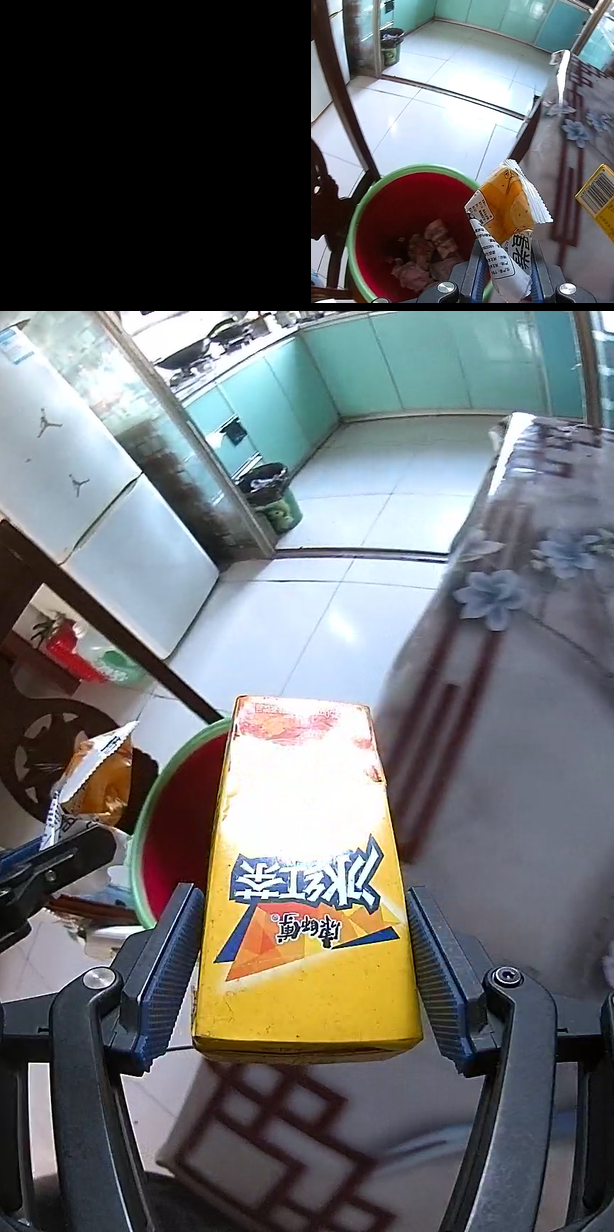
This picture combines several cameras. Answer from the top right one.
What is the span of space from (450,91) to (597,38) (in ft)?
3.41

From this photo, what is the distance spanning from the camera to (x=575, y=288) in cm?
6.3

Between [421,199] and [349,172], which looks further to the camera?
[349,172]

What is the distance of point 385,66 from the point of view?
1.68 metres

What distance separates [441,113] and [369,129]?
468 millimetres

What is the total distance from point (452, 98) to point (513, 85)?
0.54 metres

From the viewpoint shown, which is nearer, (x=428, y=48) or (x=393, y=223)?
(x=393, y=223)

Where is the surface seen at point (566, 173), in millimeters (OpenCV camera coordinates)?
(152, 29, 295)

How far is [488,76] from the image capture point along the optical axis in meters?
1.75

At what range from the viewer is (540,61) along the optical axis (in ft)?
6.90

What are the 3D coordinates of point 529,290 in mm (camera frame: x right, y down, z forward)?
(30, 65, 84)

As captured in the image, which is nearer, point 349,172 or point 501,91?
point 349,172

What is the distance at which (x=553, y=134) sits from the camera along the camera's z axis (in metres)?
0.34

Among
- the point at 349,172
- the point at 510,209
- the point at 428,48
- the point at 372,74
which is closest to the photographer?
the point at 510,209

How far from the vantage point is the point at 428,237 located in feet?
1.57

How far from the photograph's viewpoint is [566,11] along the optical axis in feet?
5.83

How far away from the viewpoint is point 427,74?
5.462ft

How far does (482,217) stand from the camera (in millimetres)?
110

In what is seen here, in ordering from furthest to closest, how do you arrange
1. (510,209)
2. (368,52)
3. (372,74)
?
1. (372,74)
2. (368,52)
3. (510,209)

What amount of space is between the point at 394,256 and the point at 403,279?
0.05 metres

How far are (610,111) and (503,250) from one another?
0.50m

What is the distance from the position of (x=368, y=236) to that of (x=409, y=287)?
0.16 metres

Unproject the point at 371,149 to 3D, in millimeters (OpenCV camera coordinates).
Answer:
(-526, -29, 1182)
